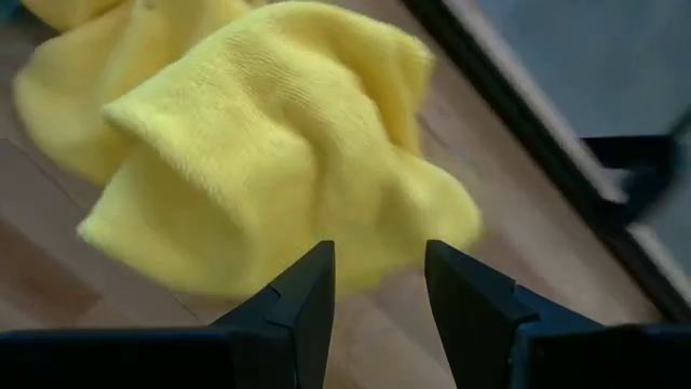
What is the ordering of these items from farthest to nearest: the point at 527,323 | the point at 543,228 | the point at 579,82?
the point at 579,82 → the point at 543,228 → the point at 527,323

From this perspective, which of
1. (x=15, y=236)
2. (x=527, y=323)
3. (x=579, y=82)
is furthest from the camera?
(x=579, y=82)

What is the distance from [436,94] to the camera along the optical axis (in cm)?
28.1

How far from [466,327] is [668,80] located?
154.3cm

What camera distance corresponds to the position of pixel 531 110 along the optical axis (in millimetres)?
281

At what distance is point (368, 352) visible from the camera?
298 millimetres

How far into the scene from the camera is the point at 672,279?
1.050 ft

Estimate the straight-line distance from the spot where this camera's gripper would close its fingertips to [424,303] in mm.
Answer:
211

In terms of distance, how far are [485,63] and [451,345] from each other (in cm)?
25.0

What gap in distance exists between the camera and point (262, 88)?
0.15 metres

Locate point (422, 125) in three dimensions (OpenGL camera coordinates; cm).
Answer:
(5.7, 5.6, -28.2)

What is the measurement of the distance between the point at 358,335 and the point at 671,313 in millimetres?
304

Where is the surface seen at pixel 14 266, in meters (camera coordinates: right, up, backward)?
(-0.243, -0.051, -0.250)

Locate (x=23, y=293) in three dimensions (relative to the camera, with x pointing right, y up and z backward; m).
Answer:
(-0.240, -0.071, -0.253)

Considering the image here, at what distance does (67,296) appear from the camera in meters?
0.26

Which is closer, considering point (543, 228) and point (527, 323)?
point (527, 323)

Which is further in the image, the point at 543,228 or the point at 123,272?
the point at 543,228

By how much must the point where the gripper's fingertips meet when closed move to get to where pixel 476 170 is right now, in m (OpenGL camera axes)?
(0.094, 0.040, -0.185)

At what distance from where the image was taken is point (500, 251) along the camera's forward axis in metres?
0.30

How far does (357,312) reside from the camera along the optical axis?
293 millimetres

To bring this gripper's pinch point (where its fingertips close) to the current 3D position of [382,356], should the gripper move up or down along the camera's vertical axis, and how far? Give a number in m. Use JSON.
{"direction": "down", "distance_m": 0.119}

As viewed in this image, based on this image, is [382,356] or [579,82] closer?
[382,356]

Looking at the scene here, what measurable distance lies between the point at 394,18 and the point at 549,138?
0.16 metres

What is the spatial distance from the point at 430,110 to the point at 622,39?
1242 mm

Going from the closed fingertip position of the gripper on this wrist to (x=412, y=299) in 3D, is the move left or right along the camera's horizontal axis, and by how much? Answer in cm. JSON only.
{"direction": "right", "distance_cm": 4.1}

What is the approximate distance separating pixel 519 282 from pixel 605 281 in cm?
8.7

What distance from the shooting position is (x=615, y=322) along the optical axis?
0.33 m
